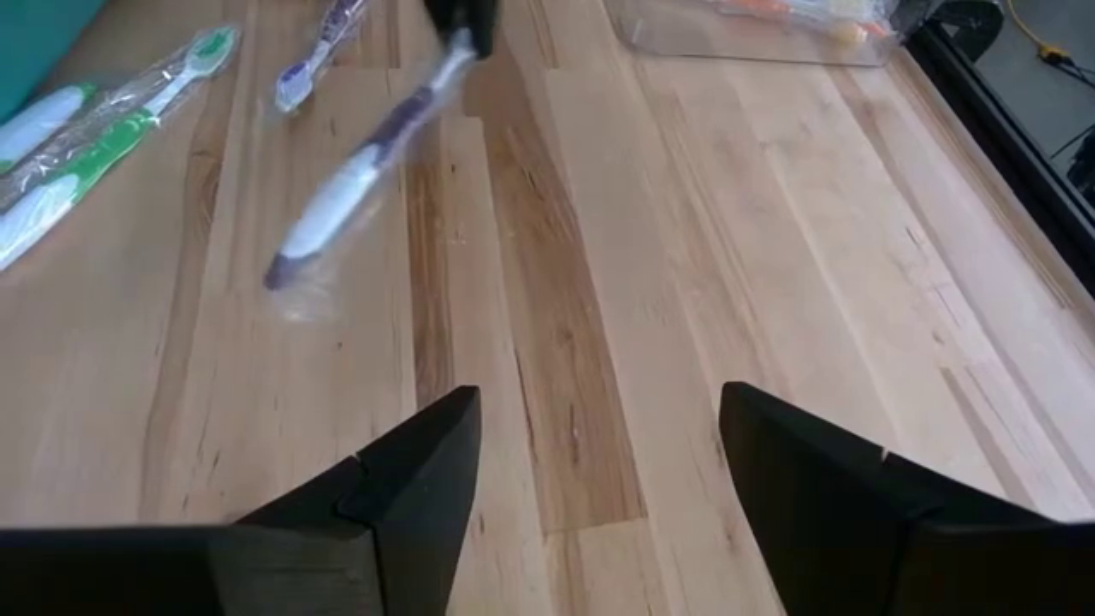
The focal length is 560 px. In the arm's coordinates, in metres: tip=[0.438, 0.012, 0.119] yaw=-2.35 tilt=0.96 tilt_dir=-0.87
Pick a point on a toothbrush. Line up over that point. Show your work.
Toothbrush: pixel (36, 213)
Going straight down, the gripper lands at: (543, 537)
Error right in the image ≈ -0.223 m
Error up in the image ≈ 0.118 m
Image right, in the arm's axes = (cos(yaw), sin(yaw)) = (cos(-2.35), sin(-2.35)) = (-0.703, -0.711)
Image up, in the arm's axes = (-sin(yaw), cos(yaw)) = (0.711, -0.703)
Move = error right × image right + error up × image up = -0.223 × (-0.703, -0.711) + 0.118 × (0.711, -0.703) = (0.241, 0.076) m
New position = tip + move = (0.438, 0.012) + (0.241, 0.076) = (0.679, 0.088) m
Distance to move = √(0.241² + 0.076²) = 0.253 m
Already lined up (within 0.02 m)? 0.253 ≥ 0.02, so no
